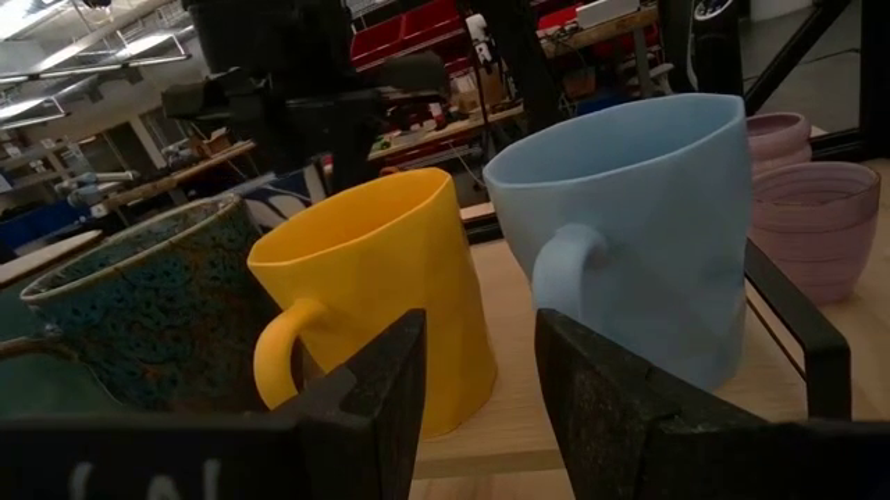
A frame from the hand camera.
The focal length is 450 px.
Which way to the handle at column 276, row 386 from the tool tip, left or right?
Left.
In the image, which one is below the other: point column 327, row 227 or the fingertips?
The fingertips appear below point column 327, row 227 in the image.
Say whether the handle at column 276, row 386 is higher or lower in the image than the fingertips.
The handle at column 276, row 386 is lower in the image.
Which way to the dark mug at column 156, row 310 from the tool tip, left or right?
Left.
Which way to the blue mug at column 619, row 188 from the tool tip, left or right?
Right.
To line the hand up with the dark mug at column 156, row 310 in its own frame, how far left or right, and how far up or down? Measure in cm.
It's 13.3 cm left and 3.1 cm down.
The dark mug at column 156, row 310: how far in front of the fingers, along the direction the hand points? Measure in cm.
Approx. 7.2 cm.
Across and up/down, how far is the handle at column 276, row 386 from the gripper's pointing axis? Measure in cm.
Move 6.6 cm left and 3.5 cm down.
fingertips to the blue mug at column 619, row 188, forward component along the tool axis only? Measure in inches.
Around 1.2 in forward.
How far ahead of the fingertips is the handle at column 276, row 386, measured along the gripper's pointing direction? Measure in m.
Around 0.026 m forward.
